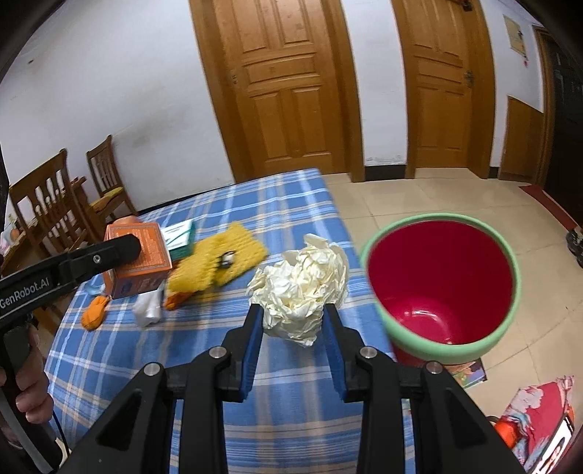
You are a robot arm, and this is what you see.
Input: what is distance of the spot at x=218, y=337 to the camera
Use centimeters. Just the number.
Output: 20.0
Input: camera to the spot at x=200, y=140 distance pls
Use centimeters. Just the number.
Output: 144.0
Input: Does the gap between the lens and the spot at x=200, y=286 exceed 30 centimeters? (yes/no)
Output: No
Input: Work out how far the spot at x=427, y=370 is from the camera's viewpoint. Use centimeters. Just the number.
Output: 5.8
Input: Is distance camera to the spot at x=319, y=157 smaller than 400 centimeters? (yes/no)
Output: Yes
